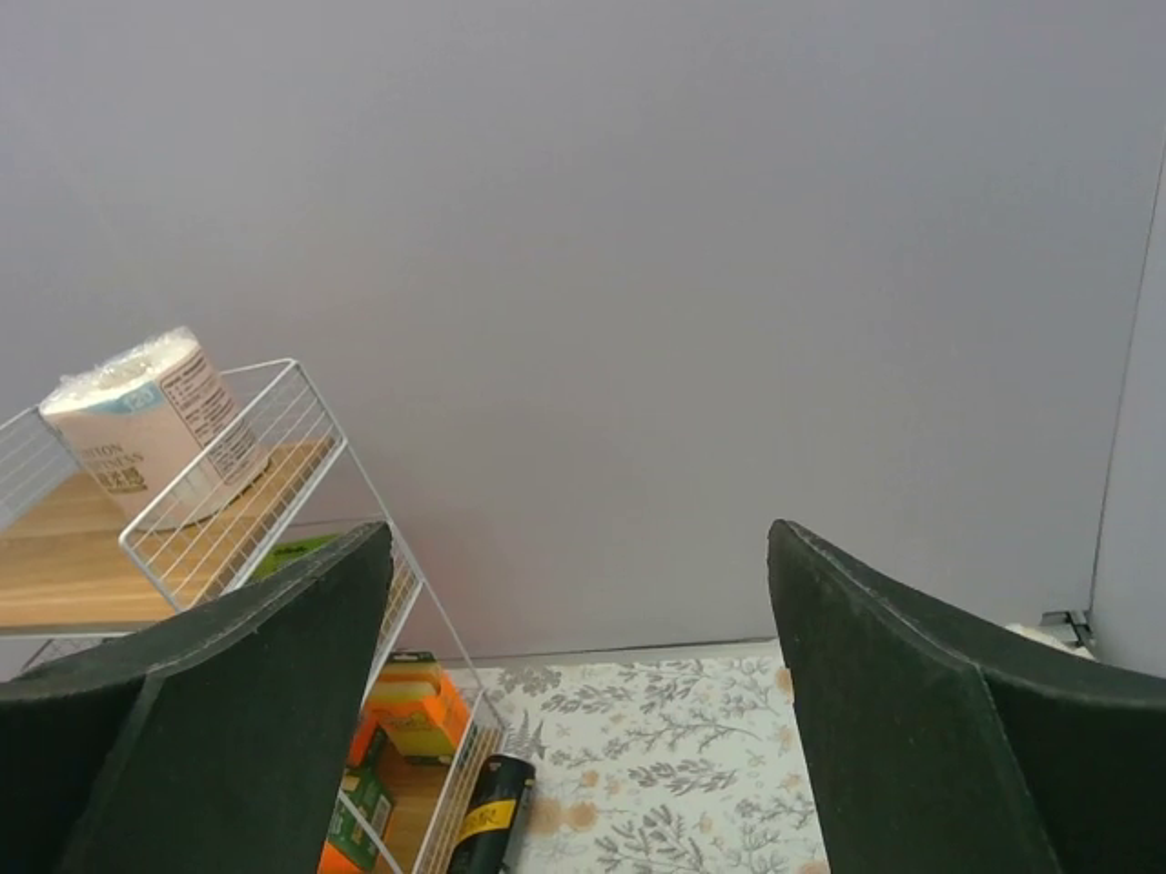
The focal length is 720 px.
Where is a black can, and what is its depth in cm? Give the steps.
Pixel: (503, 783)
Edges: (466, 810), (514, 826)
Size in the image = sqrt((514 - 466)^2 + (826 - 810)^2) = 51 px
Actual size ≈ 4.8 cm
Distance from the camera = focal length * actual size / size in the image = 720 * 4.8 / 51 = 67.8 cm
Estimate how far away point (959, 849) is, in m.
0.074
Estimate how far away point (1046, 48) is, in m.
0.448
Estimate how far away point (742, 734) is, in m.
0.709
